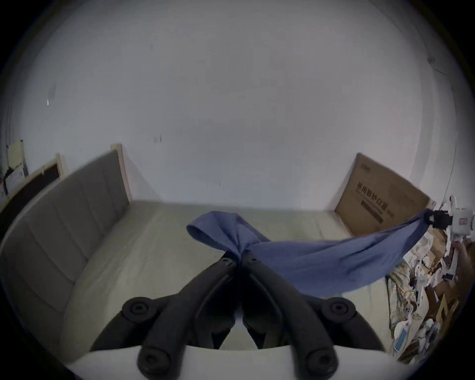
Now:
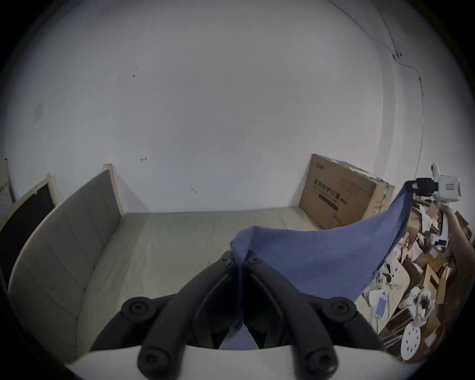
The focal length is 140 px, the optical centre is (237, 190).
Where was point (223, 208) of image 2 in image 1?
[249, 206]
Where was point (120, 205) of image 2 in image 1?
[128, 191]
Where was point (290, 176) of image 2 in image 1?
[331, 175]
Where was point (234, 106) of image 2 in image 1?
[274, 81]
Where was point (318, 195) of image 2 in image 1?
[360, 202]
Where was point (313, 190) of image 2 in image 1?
[356, 196]
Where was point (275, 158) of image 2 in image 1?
[319, 150]
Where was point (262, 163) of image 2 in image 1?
[303, 155]
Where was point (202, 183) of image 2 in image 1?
[227, 173]
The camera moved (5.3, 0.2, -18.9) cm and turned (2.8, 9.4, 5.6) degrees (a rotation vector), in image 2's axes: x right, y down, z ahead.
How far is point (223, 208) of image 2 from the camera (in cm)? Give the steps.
Same point in image 1: (249, 206)
Lens distortion: small
Corrected for the turn = (249, 206) rotated by (-2.8, -9.4, -5.6) degrees = (228, 213)
Shift in x = 228 - 223 = 5 px, too small to triangulate
Estimated depth: about 104.8 cm
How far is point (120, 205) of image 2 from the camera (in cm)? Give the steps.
Same point in image 1: (128, 191)
Lens distortion: too large to triangulate
Estimated depth: about 79.4 cm
